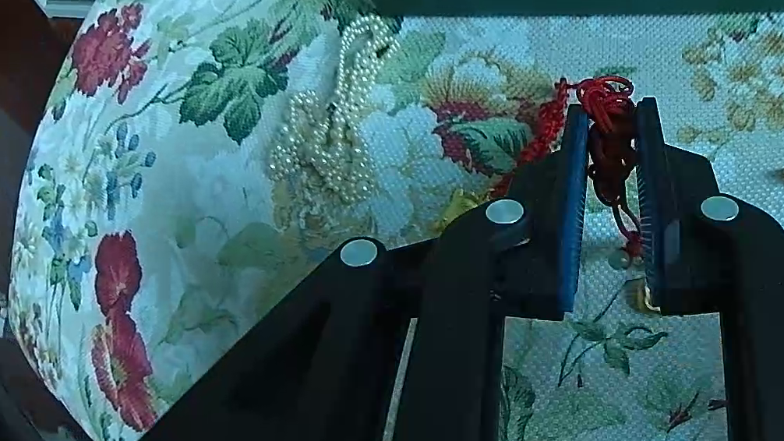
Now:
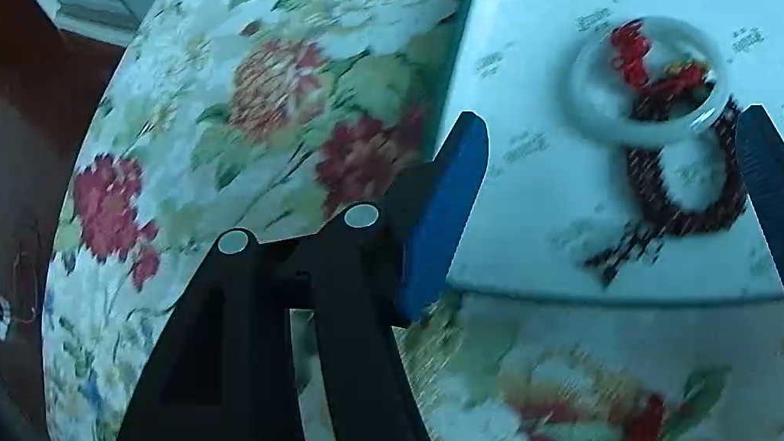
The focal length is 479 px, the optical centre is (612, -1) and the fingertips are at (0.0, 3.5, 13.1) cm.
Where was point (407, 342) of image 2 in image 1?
[347, 57]
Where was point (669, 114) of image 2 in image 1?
out of view
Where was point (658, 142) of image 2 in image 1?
out of view
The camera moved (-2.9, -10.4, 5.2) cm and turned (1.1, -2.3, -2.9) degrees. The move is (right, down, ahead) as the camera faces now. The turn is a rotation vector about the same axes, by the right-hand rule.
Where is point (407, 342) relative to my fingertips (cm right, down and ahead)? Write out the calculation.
In image 1: (347, 57)
Lens distortion: too large to triangulate
Estimated depth ~ 13.3 cm
Right of the camera ~ -7.7 cm
Down from the camera ~ 12.9 cm
Offset = (right, down, depth) - fingertips = (-7.7, 12.9, 13.3) - (0.0, 3.5, 13.1) = (-7.7, 9.4, 0.2) cm
Between the fingers? no
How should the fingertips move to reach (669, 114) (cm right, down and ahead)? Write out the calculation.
In image 1: out of view, so can't triangulate
Estimated depth ~ 19.3 cm
Right of the camera ~ 2.3 cm
Down from the camera ~ 4.8 cm
Offset = (right, down, depth) - fingertips = (2.3, 4.8, 19.3) - (0.0, 3.5, 13.1) = (2.3, 1.3, 6.2) cm
Between the fingers? no
